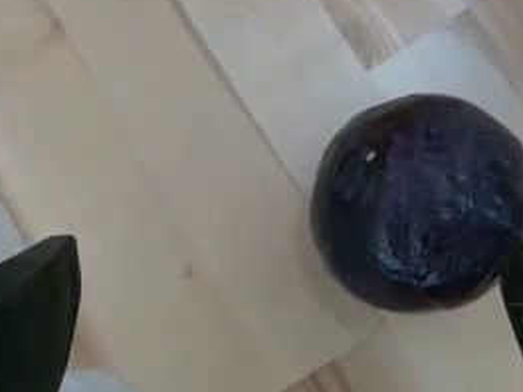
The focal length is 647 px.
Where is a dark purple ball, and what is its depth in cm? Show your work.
Pixel: (422, 200)
Edges: (354, 294), (484, 111)
Apparent size = sqrt((484 - 354)^2 + (294 - 111)^2) = 224 px
True size: about 6.5 cm
Depth = focal length * true size / apparent size = 647 * 6.5 / 224 = 18.8 cm
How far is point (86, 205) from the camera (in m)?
0.242
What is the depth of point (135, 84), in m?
0.245
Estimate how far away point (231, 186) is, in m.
0.237
